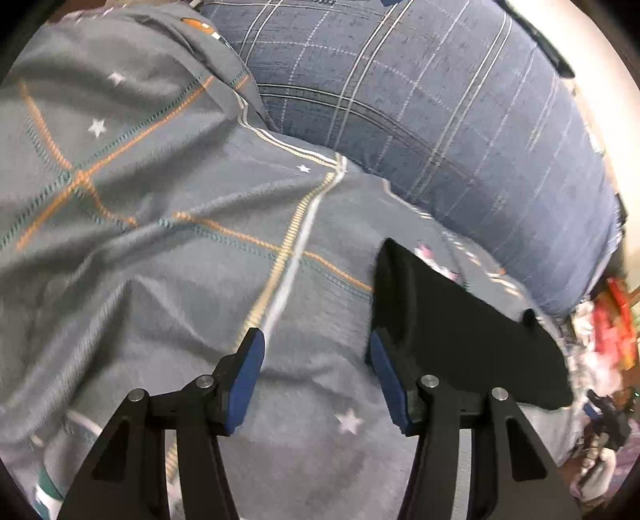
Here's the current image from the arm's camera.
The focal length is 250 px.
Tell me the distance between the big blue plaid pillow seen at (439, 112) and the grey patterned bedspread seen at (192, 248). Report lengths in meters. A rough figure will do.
Roughly 0.36 meters.
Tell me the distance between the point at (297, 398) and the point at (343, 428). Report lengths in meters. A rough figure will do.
Roughly 0.04 meters.
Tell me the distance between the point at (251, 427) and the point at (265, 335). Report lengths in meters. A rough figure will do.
Roughly 0.06 meters.
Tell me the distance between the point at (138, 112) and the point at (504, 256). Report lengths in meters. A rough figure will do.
Roughly 0.63 meters.
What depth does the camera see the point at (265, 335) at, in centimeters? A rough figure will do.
Its depth is about 14 centimeters.
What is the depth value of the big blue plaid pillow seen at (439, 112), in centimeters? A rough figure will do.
28 centimeters.
